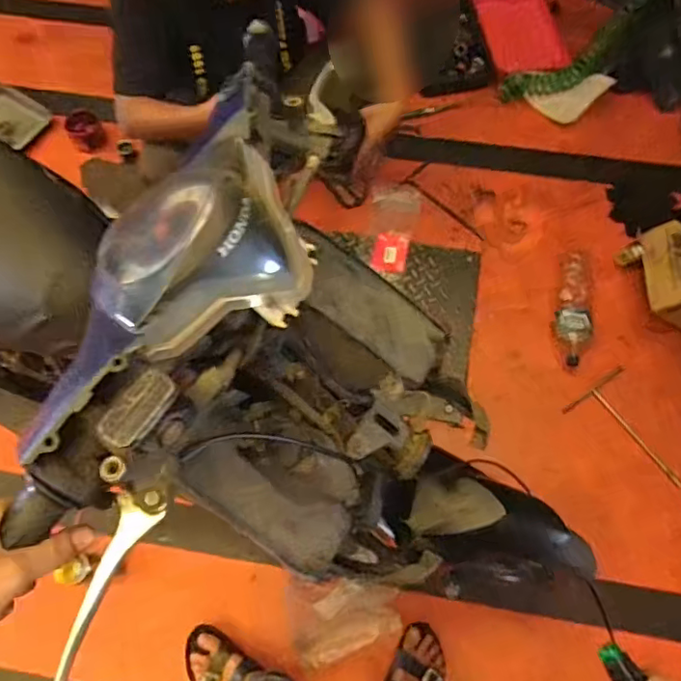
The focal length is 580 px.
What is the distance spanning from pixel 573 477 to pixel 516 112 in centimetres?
125.0

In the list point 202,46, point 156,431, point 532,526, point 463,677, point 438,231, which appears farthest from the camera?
point 438,231

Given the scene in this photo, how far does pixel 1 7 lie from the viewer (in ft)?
7.619

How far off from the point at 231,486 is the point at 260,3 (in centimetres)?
120.8

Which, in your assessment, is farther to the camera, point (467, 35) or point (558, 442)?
point (467, 35)

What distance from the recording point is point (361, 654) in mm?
1276

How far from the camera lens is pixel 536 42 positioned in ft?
6.967

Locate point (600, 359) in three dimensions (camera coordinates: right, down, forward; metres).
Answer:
(0.681, 0.050, 1.491)

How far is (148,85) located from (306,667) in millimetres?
1389

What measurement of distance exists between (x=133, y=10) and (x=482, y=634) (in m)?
1.574

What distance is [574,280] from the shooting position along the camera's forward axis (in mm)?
1635

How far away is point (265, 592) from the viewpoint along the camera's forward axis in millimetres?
1316

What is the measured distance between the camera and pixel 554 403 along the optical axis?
1495 millimetres

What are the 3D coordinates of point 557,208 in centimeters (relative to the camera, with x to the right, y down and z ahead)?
(63.7, -38.6, 168.9)

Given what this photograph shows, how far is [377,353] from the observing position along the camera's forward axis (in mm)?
682

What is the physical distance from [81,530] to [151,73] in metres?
1.270

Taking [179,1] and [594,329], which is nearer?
[179,1]

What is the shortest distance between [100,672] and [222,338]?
1.221 meters

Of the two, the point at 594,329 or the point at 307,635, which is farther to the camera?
the point at 594,329

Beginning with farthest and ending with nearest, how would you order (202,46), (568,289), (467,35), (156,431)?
(467,35)
(568,289)
(202,46)
(156,431)

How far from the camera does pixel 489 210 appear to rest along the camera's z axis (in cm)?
177.5

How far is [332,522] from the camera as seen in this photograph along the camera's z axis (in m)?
0.643

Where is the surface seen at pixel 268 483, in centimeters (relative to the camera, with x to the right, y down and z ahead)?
(-7.5, 14.9, 59.7)
